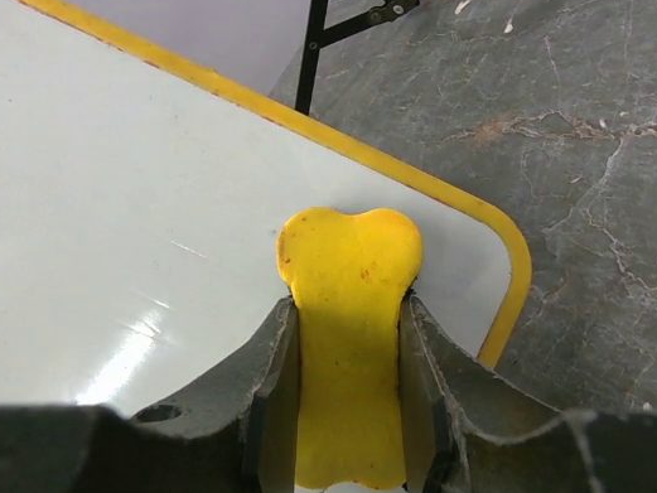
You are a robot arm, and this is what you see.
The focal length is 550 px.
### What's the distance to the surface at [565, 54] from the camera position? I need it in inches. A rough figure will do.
8

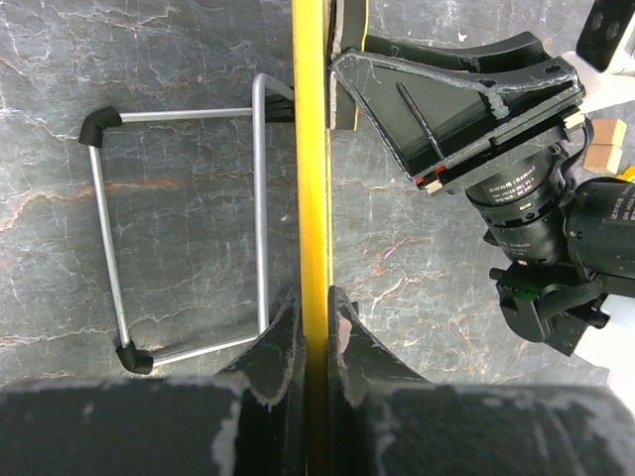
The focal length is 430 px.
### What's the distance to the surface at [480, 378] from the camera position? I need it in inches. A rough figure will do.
20

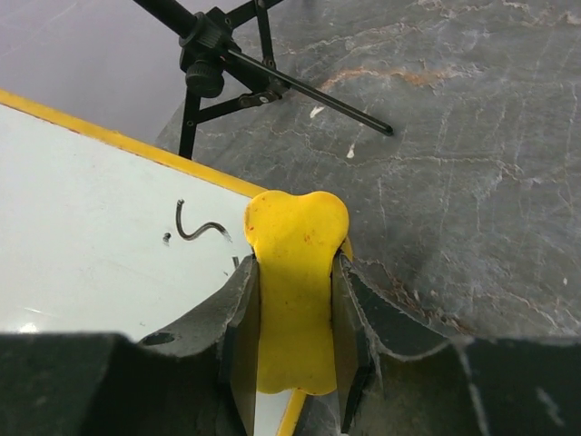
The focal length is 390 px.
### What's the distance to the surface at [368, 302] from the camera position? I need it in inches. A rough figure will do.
4

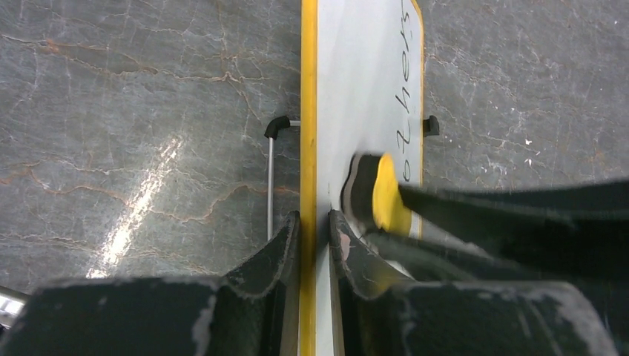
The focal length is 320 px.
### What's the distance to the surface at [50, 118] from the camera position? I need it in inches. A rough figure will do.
9

